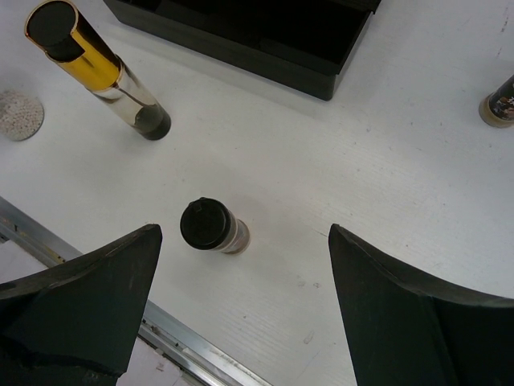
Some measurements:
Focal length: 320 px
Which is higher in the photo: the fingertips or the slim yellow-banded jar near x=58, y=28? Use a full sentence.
In the photo, the slim yellow-banded jar near x=58, y=28 appears higher than the fingertips.
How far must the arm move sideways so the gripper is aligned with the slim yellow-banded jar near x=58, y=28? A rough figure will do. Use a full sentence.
I need to move sideways to line up with the slim yellow-banded jar near x=58, y=28, and the move is 5 inches to the left.
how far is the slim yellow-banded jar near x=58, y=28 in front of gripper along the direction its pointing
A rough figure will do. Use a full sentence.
Depth-wise, along the approach, the slim yellow-banded jar near x=58, y=28 lies in front of the fingers by 6 inches.
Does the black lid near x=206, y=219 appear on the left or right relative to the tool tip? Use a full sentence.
Compared with the jaws, the black lid near x=206, y=219 is off to the left.
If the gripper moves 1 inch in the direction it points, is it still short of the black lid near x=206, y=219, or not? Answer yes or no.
Yes
